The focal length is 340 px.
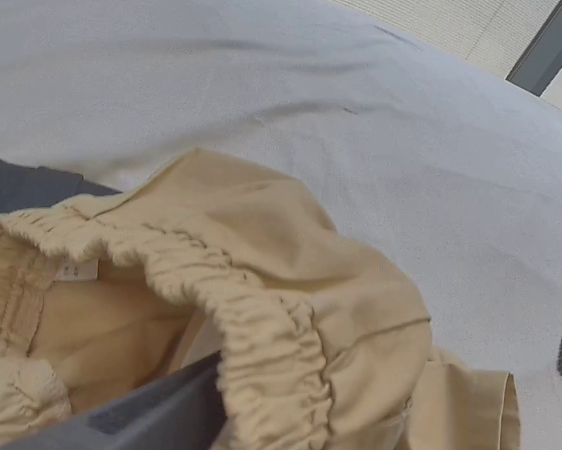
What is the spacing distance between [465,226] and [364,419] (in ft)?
1.11

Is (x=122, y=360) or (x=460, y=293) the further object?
(x=460, y=293)

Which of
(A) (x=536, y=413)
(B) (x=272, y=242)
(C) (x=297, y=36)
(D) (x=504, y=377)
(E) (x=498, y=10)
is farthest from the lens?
(E) (x=498, y=10)

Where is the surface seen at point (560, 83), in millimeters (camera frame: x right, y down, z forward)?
(1110, -577, 974)

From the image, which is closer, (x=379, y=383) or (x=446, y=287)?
(x=379, y=383)

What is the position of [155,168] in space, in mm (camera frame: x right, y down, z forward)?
(-106, -44, 287)

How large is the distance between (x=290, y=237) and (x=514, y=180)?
1.720 ft

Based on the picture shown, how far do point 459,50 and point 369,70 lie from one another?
0.80 meters

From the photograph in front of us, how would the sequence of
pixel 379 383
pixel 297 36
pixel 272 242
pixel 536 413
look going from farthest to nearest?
pixel 297 36 → pixel 536 413 → pixel 272 242 → pixel 379 383

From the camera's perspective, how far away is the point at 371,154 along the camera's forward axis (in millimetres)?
394

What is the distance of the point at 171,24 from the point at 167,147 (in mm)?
260

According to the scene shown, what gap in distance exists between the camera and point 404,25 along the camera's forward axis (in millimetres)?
1002

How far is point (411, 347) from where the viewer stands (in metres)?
0.10

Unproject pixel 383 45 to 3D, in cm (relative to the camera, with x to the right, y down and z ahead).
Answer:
(21.9, -41.8, 69.3)

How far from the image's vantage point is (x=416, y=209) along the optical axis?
1.152ft

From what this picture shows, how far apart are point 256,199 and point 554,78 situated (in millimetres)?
1475

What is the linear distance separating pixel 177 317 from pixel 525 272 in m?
0.37

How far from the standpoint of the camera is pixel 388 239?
31.2cm

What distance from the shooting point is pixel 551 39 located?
879 mm

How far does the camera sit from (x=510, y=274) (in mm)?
322

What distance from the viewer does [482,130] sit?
56.0 cm

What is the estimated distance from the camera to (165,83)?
0.36m

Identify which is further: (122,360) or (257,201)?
(122,360)
